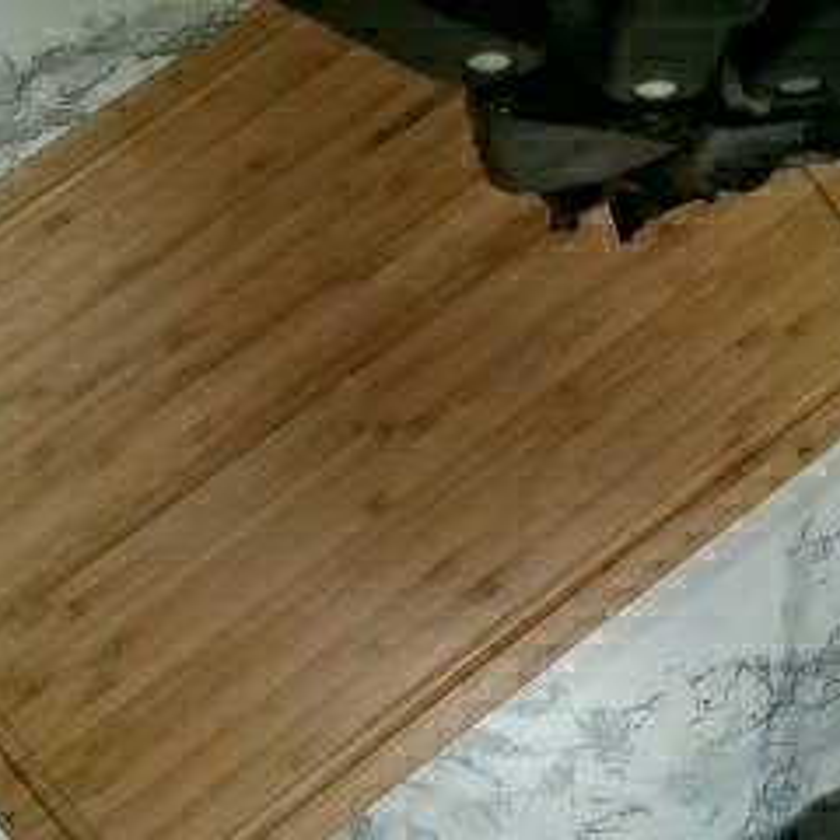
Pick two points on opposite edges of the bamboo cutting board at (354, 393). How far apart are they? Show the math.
True span ~ 29.2 cm
Opposite edges: (142, 85), (540, 664)
Span in pixels = sqrt((540 - 142)**2 + (664 - 85)**2) = 703 px
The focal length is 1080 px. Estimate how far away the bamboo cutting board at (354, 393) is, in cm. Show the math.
Depth = focal length * true span / span in pixels = 1080 * 29.2 / 703 = 44.9 cm
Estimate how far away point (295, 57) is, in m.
0.463
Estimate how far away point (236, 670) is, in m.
0.410
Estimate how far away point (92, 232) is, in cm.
45.0
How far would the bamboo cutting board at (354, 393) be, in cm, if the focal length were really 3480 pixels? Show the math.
Depth = focal length * true span / span in pixels = 3480 * 29.2 / 703 = 144.5 cm
